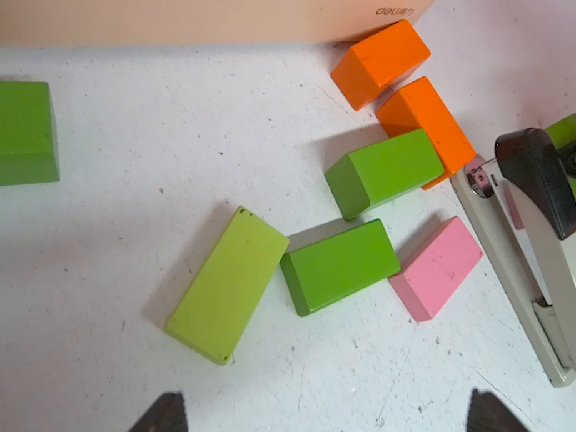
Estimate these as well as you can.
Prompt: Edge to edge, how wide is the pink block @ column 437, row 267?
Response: Approx. 3.4cm.

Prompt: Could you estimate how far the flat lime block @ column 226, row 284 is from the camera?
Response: Approx. 18.4cm.

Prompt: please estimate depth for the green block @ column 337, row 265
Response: Approx. 21.1cm.

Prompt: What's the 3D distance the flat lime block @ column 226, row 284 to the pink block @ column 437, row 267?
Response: Approx. 12.0cm.

